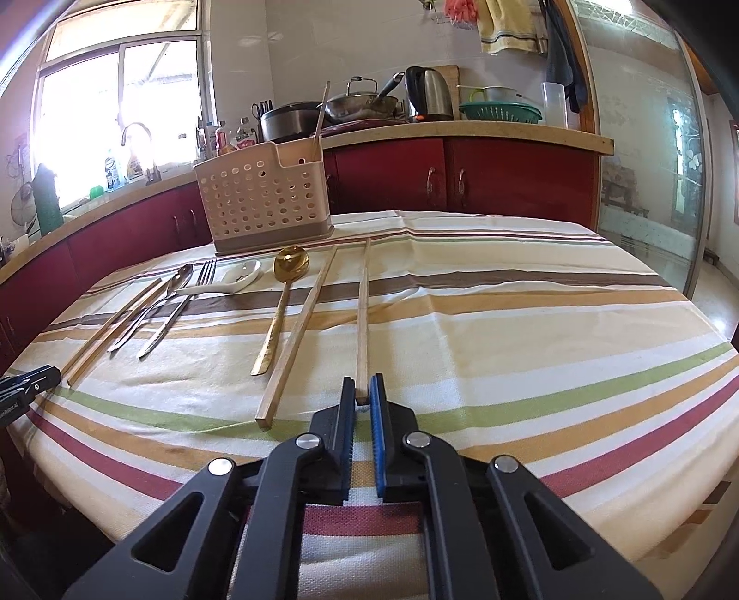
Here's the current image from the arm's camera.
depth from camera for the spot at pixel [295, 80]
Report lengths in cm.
124.0 cm
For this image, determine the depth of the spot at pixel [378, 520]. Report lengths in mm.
77 mm
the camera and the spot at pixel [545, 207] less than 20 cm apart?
no
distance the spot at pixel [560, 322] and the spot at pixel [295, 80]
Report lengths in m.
1.884 m
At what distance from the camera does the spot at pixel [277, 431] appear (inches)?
4.5 in
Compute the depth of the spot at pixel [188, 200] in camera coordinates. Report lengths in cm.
74.2 cm
